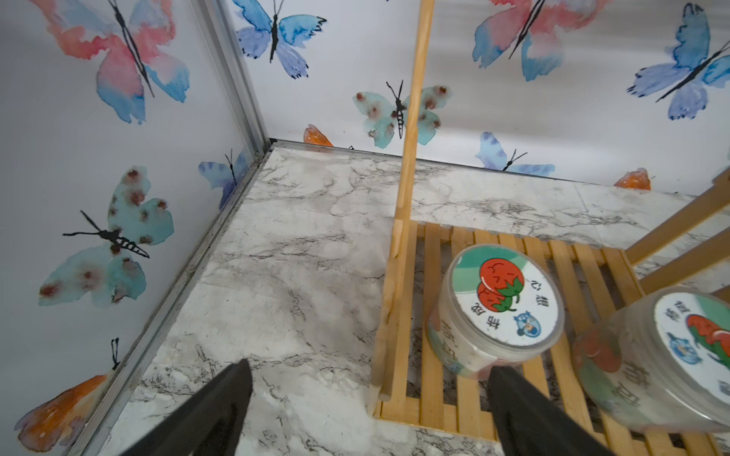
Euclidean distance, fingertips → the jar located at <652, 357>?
About 210 millimetres
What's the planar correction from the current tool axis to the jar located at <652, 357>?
193 millimetres to the right, 61 millimetres down
